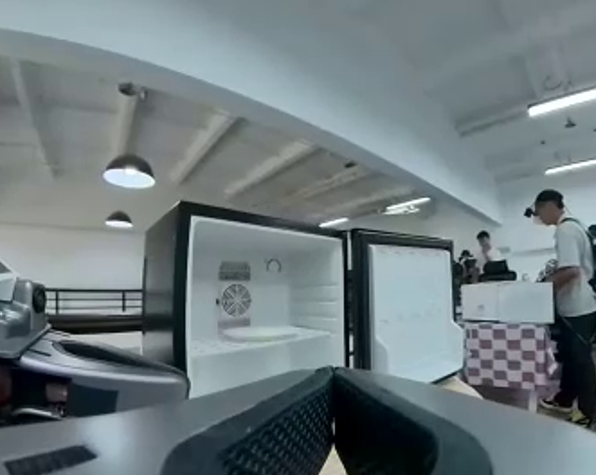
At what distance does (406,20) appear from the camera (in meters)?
2.175

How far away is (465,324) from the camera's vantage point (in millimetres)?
1530

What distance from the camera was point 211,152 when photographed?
461.0 centimetres

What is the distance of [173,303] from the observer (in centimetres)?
42.1

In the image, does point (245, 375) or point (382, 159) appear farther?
point (382, 159)

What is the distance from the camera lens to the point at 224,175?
17.785 ft

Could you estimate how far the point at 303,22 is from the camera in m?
1.908

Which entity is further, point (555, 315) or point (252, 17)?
point (252, 17)

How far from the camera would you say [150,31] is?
45.32 inches

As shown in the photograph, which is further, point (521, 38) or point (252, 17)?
point (521, 38)

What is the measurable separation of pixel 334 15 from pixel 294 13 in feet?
1.863

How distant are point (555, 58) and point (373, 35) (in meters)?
2.272

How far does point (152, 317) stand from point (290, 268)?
403 mm

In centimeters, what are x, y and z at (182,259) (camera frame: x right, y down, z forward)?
(-18.9, 3.6, 43.7)

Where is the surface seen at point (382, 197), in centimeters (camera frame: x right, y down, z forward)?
(179.8, -87.7, 558.4)

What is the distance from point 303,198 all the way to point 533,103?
4462mm

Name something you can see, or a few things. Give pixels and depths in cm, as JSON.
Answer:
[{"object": "fridge", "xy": [166, 308], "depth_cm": 45.3}, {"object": "plate", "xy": [258, 335], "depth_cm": 57.5}]

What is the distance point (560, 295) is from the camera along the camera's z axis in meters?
1.193
